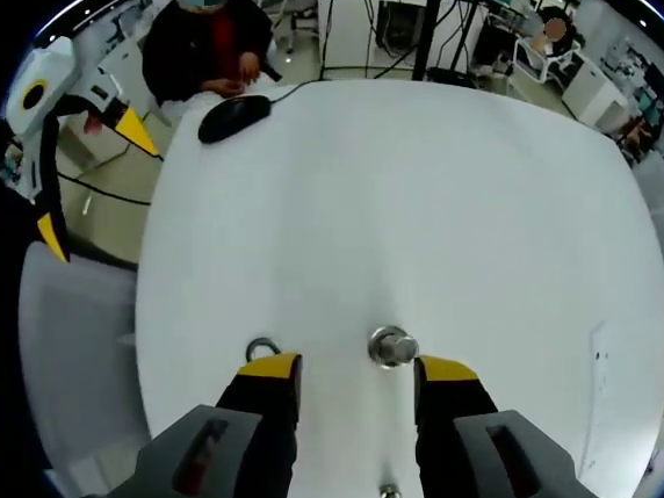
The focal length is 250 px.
From the surface at column 500, row 237 to the surface at column 399, row 257 it is 125 millimetres.
Looking at the surface at column 183, row 195 and the surface at column 238, row 69, what sits nearer the lens is the surface at column 183, row 195.
The z-distance from the camera to the surface at column 500, row 237 is 228 millimetres.
